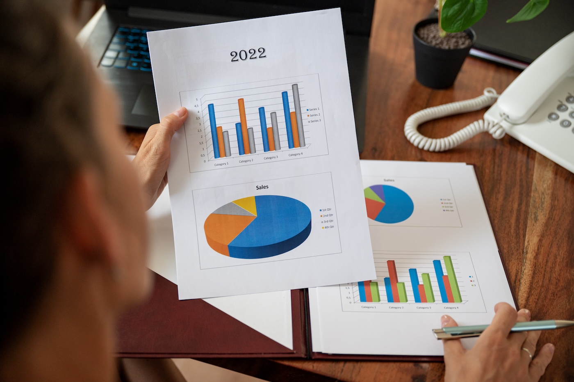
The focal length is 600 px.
Q1. Looking at the printed document on desk at (263, 156), how wide is it in inches? Round it.
A1. 8

Q2. Looking at the black plant pot, how wide is it in inches? Round it.
A2. 4

Q3. How long is the printed document on desk at (263, 156) from one end to the other in inches? Round it.
A3. 11

Q4. How far is the printed document on desk at (263, 156) located from the coiled phone cord at (452, 111) in inches? Round it.
A4. 12

